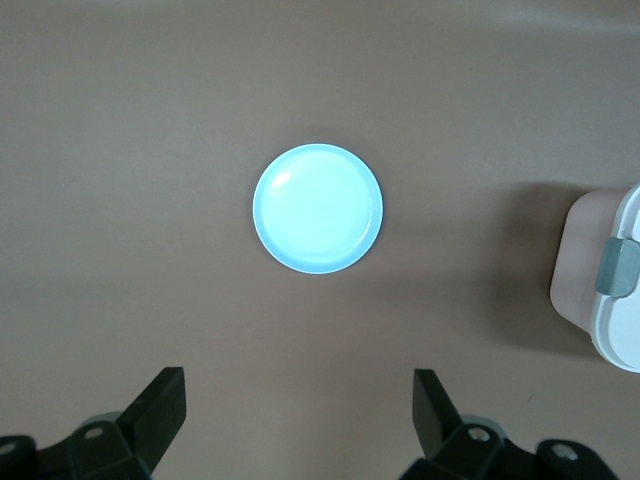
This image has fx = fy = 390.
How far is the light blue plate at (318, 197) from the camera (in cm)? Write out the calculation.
Physical size: about 18.6 cm
Edge pixels: (318, 144), (318, 273)
Size in the image = 273 - 144 = 129 px
Depth = focal length * physical size / size in the image = 390 * 18.6 / 129 = 56.2 cm
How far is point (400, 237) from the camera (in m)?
0.58
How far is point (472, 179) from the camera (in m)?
0.57
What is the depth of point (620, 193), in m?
0.47
